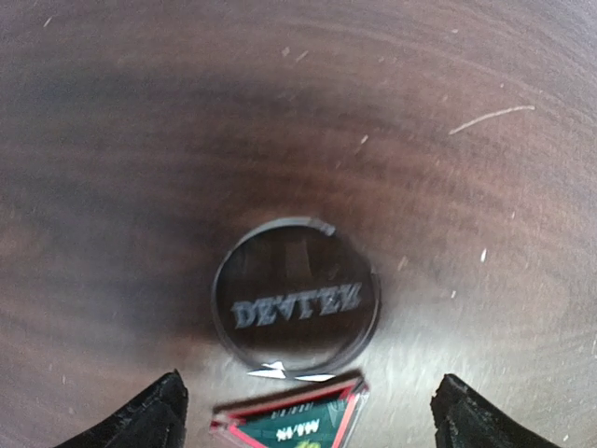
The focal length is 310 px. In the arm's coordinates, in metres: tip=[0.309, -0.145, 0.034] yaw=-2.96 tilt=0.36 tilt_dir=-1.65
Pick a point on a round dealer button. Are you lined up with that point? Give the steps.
Round dealer button: at (295, 299)
Where the gripper would land: (303, 360)
Gap right in the image: about -0.003 m
Gap up in the image: about 0.027 m
Image right, in the arm's axes = (cos(yaw), sin(yaw)) = (cos(-2.96), sin(-2.96)) = (-0.984, -0.181)
Image up, in the arm's axes = (-sin(yaw), cos(yaw)) = (0.181, -0.984)
Move = gap right * image right + gap up * image up = -0.003 * (-0.984, -0.181) + 0.027 * (0.181, -0.984) = (0.008, -0.026) m
Target = tip + move = (0.309, -0.145) + (0.008, -0.026) = (0.317, -0.171) m
Distance to move = sqrt(0.008^2 + (-0.026)^2) = 0.027 m
Lined up (within 0.02 m)? 0.027 >= 0.02, so no
